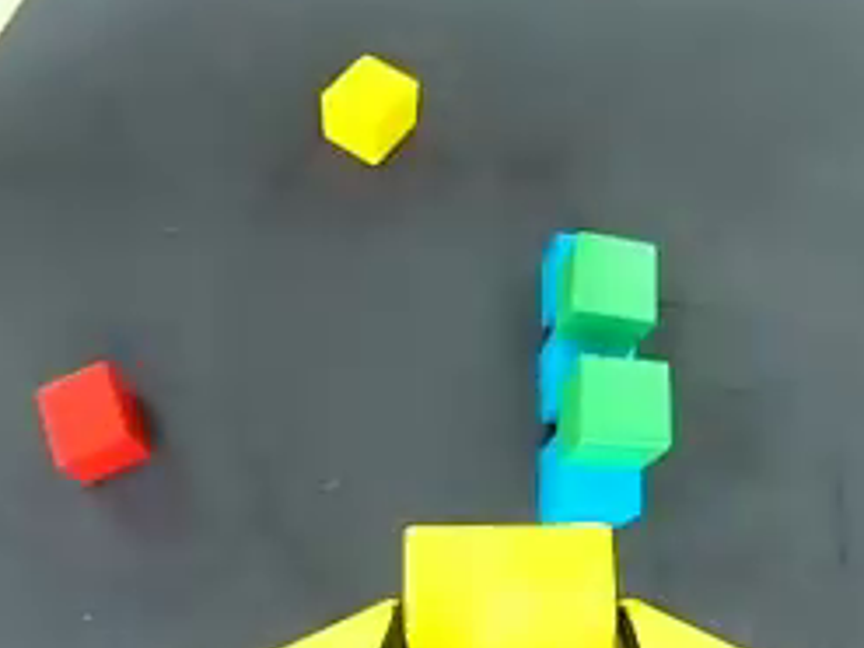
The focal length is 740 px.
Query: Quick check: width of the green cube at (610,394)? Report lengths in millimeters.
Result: 35 mm.
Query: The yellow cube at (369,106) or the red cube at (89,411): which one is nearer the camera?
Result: The red cube.
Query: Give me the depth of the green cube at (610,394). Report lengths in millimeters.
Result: 233 mm.
